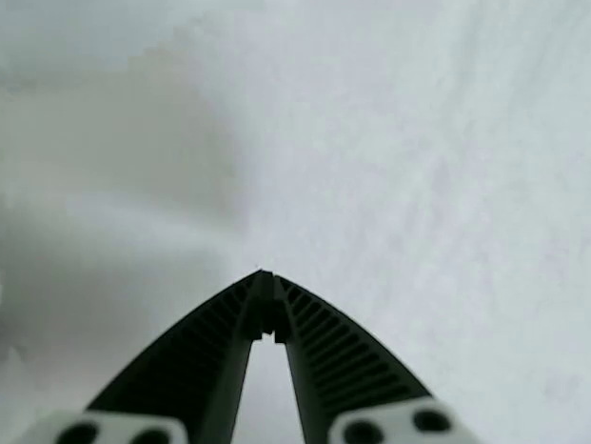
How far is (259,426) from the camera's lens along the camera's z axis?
0.583 feet

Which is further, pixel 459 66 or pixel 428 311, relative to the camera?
pixel 428 311

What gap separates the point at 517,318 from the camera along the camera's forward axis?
0.154m

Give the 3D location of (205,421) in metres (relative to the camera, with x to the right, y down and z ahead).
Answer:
(-0.016, 0.036, 0.078)

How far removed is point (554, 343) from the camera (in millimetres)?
160

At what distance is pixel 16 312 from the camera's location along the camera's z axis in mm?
149

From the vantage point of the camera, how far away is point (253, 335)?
0.115 meters

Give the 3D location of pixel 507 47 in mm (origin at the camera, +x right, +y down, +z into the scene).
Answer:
(55, -45, 112)

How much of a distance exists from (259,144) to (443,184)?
0.184 ft

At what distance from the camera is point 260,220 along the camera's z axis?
134 millimetres

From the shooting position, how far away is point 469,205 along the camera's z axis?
0.436ft

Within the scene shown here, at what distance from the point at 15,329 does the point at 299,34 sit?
13.8 centimetres

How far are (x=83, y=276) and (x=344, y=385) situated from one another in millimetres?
99

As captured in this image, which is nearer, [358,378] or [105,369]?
[358,378]

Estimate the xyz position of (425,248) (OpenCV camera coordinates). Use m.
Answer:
(0.042, 0.009, 0.140)

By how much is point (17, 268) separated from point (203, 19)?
10.0 cm

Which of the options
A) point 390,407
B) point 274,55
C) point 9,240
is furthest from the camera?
point 9,240

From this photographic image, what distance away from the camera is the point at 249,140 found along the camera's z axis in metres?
0.122

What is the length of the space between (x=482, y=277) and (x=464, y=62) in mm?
71

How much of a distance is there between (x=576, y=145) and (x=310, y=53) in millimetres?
81

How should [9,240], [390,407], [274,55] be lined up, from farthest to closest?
[9,240]
[274,55]
[390,407]

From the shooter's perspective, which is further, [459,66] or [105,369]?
[105,369]

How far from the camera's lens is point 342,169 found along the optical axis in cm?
12.7
